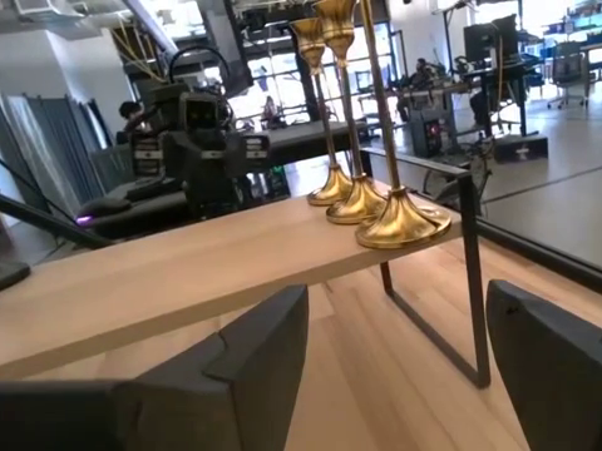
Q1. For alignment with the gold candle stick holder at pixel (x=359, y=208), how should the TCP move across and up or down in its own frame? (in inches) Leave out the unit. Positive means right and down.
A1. [-0.6, 1.8]

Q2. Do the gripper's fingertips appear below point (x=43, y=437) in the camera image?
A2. no

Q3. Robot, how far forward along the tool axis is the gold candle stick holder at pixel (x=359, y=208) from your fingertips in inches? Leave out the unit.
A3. 8.5

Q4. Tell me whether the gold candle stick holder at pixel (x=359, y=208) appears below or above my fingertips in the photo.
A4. above

